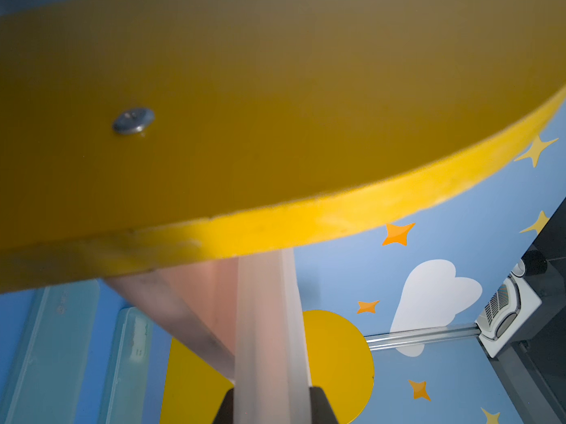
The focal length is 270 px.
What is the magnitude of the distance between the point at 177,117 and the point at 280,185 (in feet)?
0.117

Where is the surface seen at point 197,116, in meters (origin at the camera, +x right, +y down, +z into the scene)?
(-0.021, -0.021, 0.068)

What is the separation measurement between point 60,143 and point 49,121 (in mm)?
14

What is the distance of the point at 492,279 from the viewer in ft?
2.105

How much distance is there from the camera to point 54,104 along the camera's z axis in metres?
0.082

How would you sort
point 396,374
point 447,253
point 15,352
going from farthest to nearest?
point 396,374
point 447,253
point 15,352

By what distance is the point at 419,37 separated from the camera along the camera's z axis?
7.5 centimetres

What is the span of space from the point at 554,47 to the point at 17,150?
128 millimetres

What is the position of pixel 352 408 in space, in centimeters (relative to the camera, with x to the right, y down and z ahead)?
(11.6, 30.5, 42.6)

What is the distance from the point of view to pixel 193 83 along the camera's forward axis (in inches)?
3.18

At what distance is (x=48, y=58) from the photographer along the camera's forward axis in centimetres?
11.0

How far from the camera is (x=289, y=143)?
57 mm

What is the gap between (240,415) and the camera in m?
0.068

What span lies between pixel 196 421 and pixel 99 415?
0.173m

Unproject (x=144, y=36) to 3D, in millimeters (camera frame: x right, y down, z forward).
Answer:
(-54, -64, 112)

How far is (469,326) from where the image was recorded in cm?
79.0

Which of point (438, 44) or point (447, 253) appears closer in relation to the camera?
point (438, 44)

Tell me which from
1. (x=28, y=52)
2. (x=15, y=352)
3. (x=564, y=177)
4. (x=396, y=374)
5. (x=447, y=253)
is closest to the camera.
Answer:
(x=28, y=52)

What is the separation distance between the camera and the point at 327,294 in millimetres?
648

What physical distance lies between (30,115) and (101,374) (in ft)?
1.301

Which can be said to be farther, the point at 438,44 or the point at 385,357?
the point at 385,357

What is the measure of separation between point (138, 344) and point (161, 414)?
15.4 centimetres
